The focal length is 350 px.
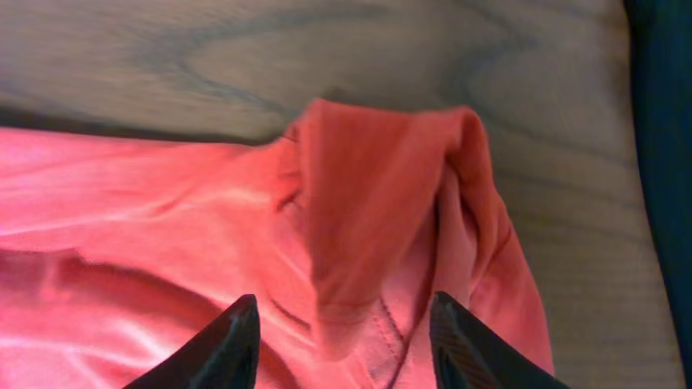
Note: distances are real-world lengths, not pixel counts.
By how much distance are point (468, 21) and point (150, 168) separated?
6.52 inches

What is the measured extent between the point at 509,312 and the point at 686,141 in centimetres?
12.1

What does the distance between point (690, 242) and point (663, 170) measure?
3.8cm

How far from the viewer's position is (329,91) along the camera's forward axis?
16.5 cm

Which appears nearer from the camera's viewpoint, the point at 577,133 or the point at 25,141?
the point at 25,141

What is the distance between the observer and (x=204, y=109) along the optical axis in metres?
0.160

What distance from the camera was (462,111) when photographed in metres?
0.163

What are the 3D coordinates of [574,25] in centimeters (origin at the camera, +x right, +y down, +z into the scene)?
(11.8, -8.5, 17.7)

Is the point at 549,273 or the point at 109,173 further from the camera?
the point at 549,273

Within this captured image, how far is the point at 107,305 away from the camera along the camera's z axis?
0.152 meters

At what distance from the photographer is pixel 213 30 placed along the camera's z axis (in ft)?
0.526

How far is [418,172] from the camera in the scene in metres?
0.157

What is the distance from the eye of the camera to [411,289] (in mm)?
158

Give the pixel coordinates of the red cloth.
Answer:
(377, 205)

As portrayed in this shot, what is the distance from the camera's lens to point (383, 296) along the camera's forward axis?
156 mm

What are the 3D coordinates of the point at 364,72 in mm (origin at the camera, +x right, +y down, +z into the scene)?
(11, -57, 167)

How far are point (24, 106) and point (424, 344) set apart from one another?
20.5 centimetres
